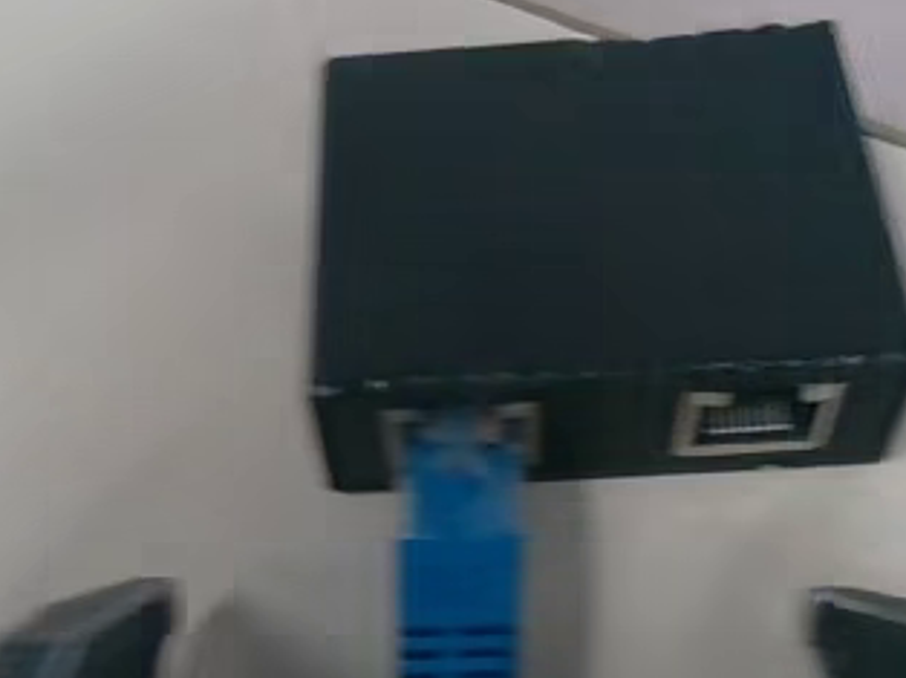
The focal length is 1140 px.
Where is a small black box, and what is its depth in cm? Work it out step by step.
Pixel: (621, 238)
Endpoints: (320, 272), (887, 240)
Apparent size = √((887 - 320)² + (272 - 240)²) = 568 px
Real size ≈ 5.4 cm
Distance = focal length × real size / apparent size = 1140 × 5.4 / 568 = 10.8 cm
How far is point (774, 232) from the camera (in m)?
0.109
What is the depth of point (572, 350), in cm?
10.4
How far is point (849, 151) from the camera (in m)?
0.114
